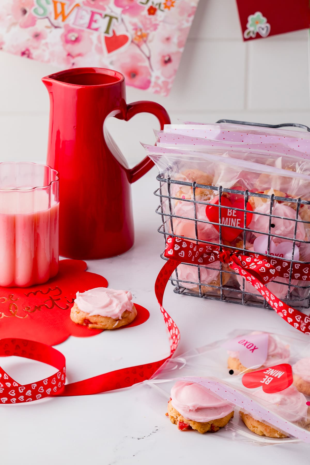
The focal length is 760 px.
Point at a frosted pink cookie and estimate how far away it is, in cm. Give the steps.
Location: (197, 408)
Edges: (170, 399), (229, 420)
Size in pixels = sqrt((229 - 170)**2 + (420 - 399)**2) = 63 px
Actual size ~ 5.5 cm
Distance = focal length * actual size / size in pixels = 760 * 5.5 / 63 = 66.3 cm
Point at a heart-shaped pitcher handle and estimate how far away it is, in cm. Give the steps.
Location: (162, 120)
Edges: (137, 180), (148, 101)
Size in pixels = sqrt((148 - 137)**2 + (180 - 101)**2) = 80 px
Actual size ~ 10.0 cm
Distance = focal length * actual size / size in pixels = 760 * 10.0 / 80 = 95.0 cm
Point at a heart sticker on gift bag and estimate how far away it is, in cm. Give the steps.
Location: (270, 378)
Edges: (242, 382), (292, 375)
Size in pixels = sqrt((292 - 242)**2 + (382 - 375)**2) = 50 px
Actual size ~ 4.6 cm
Distance = focal length * actual size / size in pixels = 760 * 4.6 / 50 = 69.9 cm
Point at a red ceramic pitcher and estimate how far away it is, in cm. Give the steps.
Location: (92, 161)
Edges: (88, 68), (98, 257)
Size in pixels = sqrt((98 - 88)**2 + (257 - 68)**2) = 189 px
Actual size ~ 23.2 cm
Distance = focal length * actual size / size in pixels = 760 * 23.2 / 189 = 93.3 cm
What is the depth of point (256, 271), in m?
0.788
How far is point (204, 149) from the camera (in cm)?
82.9
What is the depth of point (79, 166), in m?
0.919
